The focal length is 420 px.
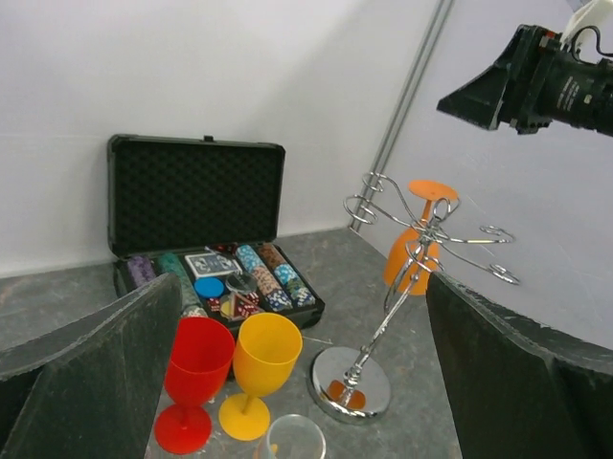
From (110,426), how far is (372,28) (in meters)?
0.93

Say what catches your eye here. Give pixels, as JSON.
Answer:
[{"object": "wine glass rack", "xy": [391, 297]}]

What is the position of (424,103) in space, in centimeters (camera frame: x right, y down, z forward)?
(28.9, -30.8, 100.8)

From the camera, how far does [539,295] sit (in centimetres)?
84.3

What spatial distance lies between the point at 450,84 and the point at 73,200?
82.6cm

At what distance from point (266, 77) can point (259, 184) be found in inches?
8.12

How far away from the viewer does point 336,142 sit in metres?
1.00

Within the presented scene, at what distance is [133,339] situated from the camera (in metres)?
0.11

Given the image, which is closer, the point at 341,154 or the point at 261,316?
the point at 261,316

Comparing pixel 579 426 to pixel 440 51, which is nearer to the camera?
pixel 579 426

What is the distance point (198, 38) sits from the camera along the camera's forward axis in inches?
27.10

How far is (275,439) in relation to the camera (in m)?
0.41

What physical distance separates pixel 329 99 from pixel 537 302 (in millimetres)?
619

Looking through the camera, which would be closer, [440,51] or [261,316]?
[261,316]

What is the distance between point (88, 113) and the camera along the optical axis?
65.4 cm

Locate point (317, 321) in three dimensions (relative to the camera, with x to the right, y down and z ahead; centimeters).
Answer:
(2.1, 17.5, 78.5)

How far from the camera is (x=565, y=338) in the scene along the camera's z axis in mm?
87

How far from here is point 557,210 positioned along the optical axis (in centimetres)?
80.3
